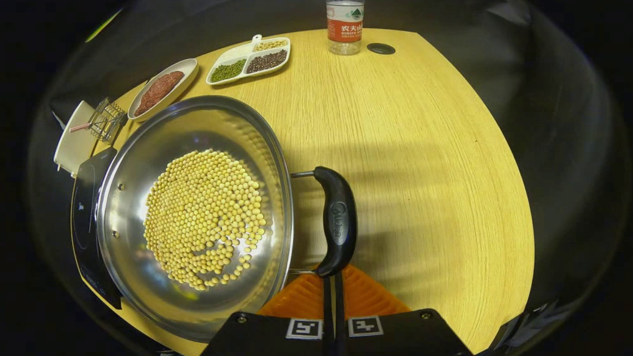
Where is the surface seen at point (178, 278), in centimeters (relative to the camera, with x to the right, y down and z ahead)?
(-15.7, 12.6, 15.7)

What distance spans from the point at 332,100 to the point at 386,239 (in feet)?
0.647

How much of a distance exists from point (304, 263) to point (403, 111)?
8.92 inches

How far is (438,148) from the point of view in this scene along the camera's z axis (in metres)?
0.196

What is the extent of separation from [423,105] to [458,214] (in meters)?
0.165

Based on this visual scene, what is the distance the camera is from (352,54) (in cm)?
28.6

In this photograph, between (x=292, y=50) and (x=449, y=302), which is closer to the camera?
(x=449, y=302)

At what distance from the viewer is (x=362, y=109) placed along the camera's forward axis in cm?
22.9

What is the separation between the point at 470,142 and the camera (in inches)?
7.68

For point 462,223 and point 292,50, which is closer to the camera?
point 462,223

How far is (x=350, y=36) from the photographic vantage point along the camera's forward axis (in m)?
0.250

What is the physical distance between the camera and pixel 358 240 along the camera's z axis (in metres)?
0.166

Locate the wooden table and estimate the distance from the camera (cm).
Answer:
(425, 158), 19.3 cm

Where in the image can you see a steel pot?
(132,245)

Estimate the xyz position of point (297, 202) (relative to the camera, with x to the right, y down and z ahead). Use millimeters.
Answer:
(-18, 27, 188)

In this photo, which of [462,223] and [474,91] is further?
[474,91]

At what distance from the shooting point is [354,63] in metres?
0.275

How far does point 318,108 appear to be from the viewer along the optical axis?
0.236 meters
